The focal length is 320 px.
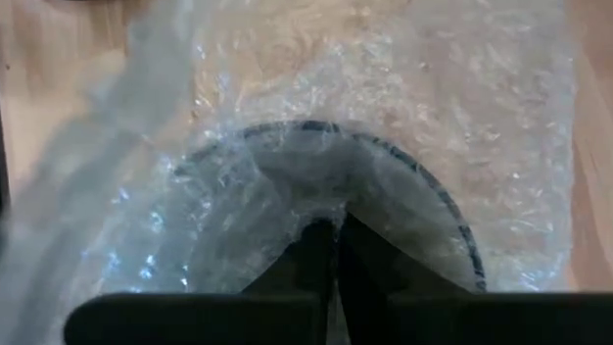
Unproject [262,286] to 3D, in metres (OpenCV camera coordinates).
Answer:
(-0.008, 0.021, 0.058)

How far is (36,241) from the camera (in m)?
0.19

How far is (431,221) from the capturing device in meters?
0.10

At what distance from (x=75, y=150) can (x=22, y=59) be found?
0.09 m

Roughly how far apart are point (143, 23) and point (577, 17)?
0.827ft

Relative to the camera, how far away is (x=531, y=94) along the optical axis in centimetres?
15.0

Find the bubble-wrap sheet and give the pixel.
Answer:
[386,103]

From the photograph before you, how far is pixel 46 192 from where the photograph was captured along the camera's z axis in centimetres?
19.3

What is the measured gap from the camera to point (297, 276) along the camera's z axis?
6.1cm

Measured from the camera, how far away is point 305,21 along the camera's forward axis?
0.17m

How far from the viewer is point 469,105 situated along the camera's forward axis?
149 mm

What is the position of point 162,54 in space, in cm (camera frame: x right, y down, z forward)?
(-9.0, -7.4, 19.7)

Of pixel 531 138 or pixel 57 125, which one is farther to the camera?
pixel 57 125

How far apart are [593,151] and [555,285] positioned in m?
0.07

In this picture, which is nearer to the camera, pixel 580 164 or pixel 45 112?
pixel 580 164

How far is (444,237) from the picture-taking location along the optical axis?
0.10 meters
